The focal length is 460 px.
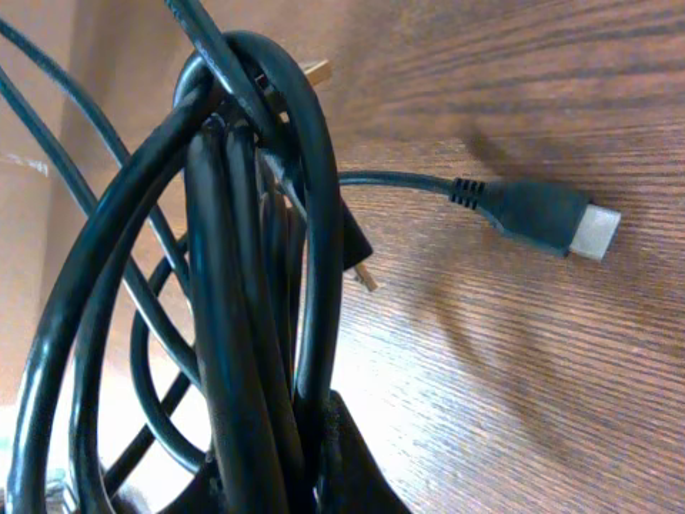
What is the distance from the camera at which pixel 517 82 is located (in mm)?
175

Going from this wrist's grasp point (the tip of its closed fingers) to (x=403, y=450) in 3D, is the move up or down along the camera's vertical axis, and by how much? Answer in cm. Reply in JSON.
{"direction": "down", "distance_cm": 4.7}

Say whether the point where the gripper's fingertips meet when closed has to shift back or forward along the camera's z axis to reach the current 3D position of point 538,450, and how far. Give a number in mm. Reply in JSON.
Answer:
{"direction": "forward", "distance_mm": 66}

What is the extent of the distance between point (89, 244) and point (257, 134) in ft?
0.131

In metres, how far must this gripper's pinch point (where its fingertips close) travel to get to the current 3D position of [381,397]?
0.120

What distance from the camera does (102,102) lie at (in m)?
0.551

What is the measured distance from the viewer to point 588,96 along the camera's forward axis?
15.8 cm

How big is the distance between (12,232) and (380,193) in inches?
28.55

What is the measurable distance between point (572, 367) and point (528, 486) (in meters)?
0.043

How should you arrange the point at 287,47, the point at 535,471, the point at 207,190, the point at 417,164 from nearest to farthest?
the point at 207,190
the point at 535,471
the point at 417,164
the point at 287,47

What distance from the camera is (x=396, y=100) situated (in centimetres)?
21.5

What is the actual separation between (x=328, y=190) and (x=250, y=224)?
0.055 ft

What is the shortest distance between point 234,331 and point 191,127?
45 mm

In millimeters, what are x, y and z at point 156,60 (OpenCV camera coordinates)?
(-180, -190, 430)

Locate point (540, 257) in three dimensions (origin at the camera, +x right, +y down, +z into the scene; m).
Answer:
(0.067, 0.000, 0.165)

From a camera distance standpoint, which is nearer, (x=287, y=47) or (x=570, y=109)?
(x=570, y=109)

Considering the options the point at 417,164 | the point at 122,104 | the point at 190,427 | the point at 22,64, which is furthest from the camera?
the point at 22,64

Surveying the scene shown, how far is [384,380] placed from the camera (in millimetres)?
207

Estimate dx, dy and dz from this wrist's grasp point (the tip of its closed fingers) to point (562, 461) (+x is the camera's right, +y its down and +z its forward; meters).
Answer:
(0.080, 0.031, 0.061)

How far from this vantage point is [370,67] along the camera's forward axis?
0.229m

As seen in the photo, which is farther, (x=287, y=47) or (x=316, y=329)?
(x=287, y=47)

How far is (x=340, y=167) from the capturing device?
0.238 meters

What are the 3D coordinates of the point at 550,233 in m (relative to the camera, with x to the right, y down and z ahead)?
(0.066, -0.008, 0.157)

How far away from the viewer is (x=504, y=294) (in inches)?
6.79

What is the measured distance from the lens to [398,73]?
8.46 inches

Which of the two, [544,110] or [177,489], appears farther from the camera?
[177,489]

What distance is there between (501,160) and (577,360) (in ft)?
0.242
